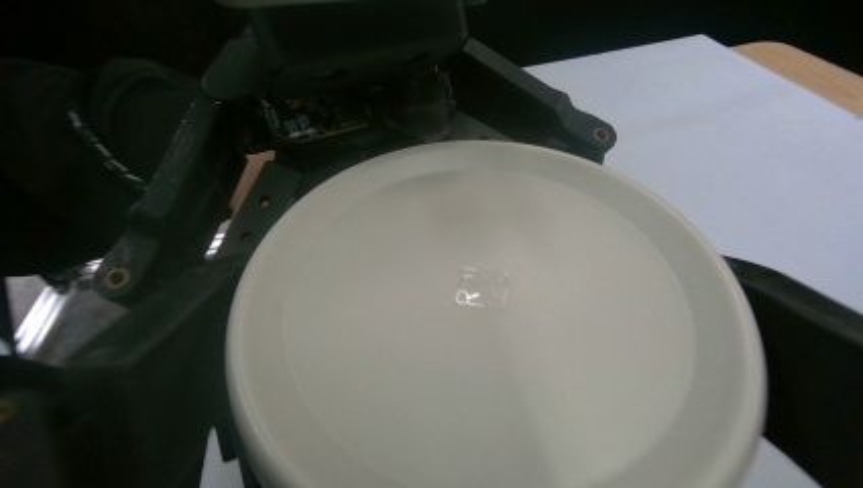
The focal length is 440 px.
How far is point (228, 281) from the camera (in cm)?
7.9
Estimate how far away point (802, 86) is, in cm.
42.6
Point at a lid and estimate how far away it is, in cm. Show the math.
Position in the image: (493, 336)
Endpoints: (233, 315), (750, 315)
Apparent span = 750 - 233 = 517 px
Physical span ≈ 8.5 cm
Distance = focal length · physical span / apparent span = 440 · 8.5 / 517 = 7.2 cm
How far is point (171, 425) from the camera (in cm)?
6.6
